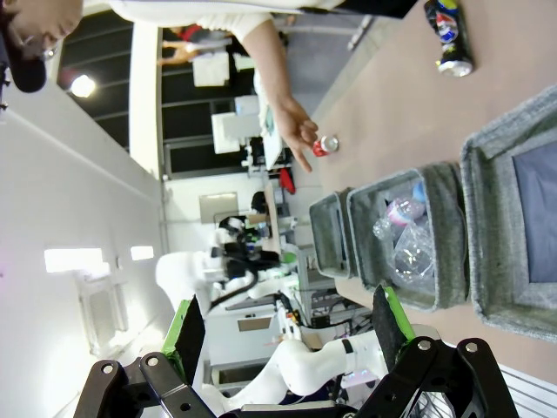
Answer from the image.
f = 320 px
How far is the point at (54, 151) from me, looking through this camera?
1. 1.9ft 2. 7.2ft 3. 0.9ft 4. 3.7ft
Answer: 2. 7.2ft
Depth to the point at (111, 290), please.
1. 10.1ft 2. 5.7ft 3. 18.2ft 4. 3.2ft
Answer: 1. 10.1ft
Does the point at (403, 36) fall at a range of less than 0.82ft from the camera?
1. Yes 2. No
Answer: 2. No
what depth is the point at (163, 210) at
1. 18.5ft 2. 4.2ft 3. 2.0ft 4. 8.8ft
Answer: 1. 18.5ft
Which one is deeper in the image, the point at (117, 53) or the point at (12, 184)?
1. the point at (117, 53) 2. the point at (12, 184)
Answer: 1. the point at (117, 53)
